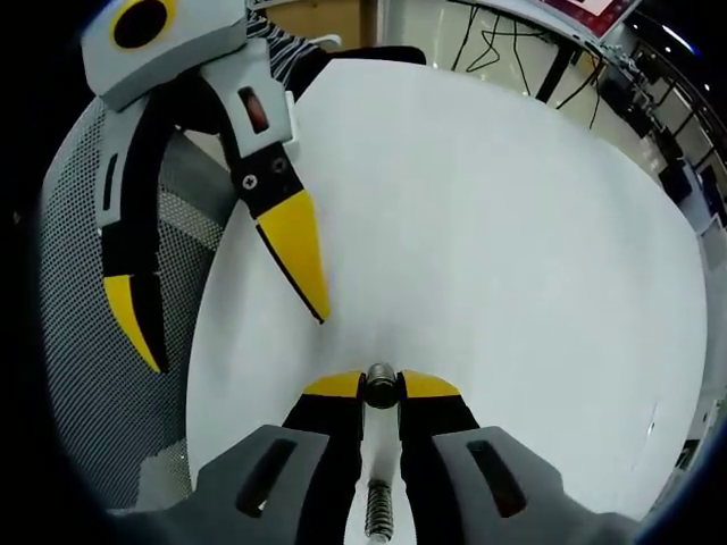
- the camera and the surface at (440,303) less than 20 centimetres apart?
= yep
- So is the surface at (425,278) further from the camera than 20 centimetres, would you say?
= nope
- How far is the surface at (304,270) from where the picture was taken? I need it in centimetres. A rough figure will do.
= 9
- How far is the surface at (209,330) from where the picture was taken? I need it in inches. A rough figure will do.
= 6
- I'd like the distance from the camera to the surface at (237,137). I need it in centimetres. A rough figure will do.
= 7
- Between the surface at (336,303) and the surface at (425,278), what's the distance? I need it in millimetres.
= 63
